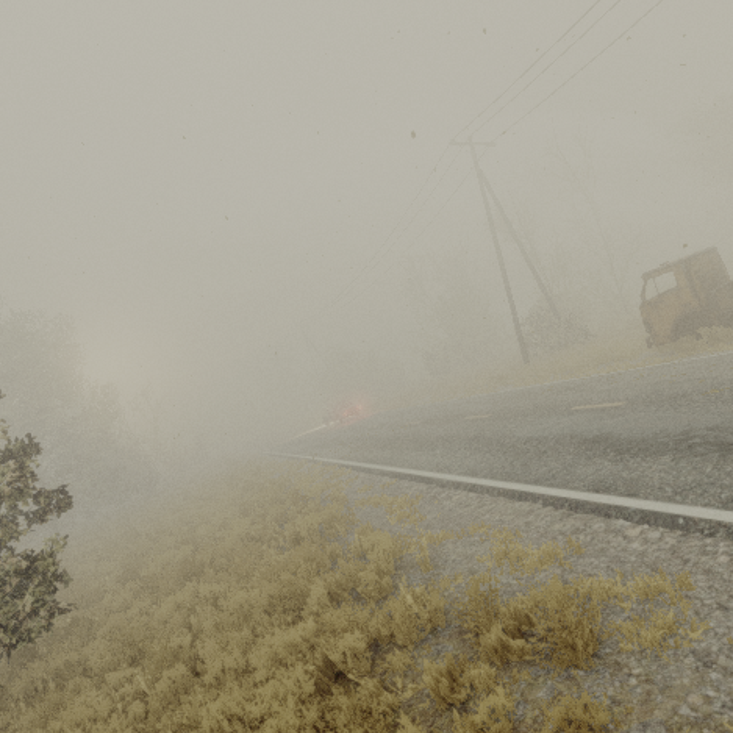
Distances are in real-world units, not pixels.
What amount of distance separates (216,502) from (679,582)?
18.3 meters

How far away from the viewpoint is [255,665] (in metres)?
5.26

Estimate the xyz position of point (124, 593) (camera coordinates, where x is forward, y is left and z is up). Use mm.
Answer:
(10351, 5271, -4944)

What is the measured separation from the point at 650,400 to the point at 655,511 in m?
4.84

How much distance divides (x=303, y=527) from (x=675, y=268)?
12575mm

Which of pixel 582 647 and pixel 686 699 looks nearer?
pixel 686 699

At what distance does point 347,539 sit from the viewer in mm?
9423

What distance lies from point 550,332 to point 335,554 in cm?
2098

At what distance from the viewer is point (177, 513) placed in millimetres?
19940

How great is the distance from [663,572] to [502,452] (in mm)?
5902

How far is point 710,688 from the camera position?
3.33 metres

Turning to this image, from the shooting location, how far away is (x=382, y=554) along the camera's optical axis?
6.93 m

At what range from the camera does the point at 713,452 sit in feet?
21.5

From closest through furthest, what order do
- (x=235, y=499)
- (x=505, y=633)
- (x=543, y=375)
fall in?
(x=505, y=633), (x=235, y=499), (x=543, y=375)

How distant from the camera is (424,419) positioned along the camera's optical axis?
20161 mm

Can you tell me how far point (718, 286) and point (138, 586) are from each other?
1765 centimetres

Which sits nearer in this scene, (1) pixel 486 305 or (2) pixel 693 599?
(2) pixel 693 599

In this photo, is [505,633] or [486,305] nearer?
[505,633]

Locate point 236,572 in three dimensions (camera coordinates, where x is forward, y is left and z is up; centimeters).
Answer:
(907, 245, -390)

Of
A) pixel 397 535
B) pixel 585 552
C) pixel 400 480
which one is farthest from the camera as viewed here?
pixel 400 480
